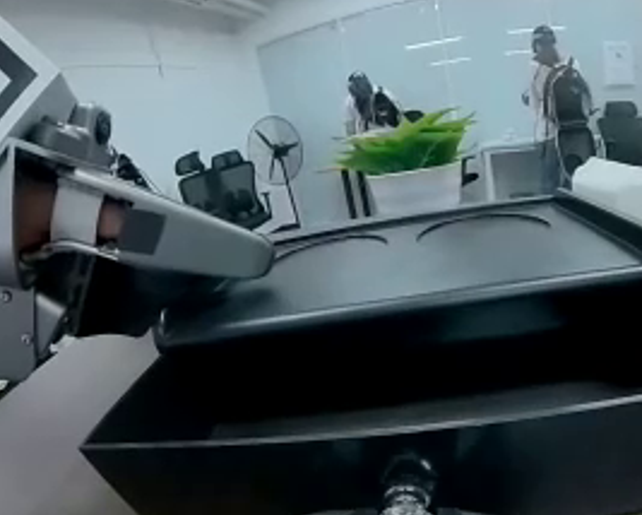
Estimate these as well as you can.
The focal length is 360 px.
Q1. Who's farther from the camera here, the surface at (441,436) or the surface at (330,39)?
A1. the surface at (330,39)

Q2. What is the distance between the camera and the surface at (407,164)? Roughly is fine.
A2. around 37 cm

Q3. Checking: how far is the surface at (580,468) from the surface at (441,436)? Roughly is fine.
A3. around 5 cm

Q4. How far is the surface at (628,501) from where the picture was taken? Roughly is fine.
A4. around 8 cm

Q5. Say which is nearer to the lens: the surface at (304,321) or the surface at (580,468).
A5. the surface at (580,468)

Q6. I want to know how far the surface at (547,311) is from the camera. Roughly is fine.
A6. around 13 cm

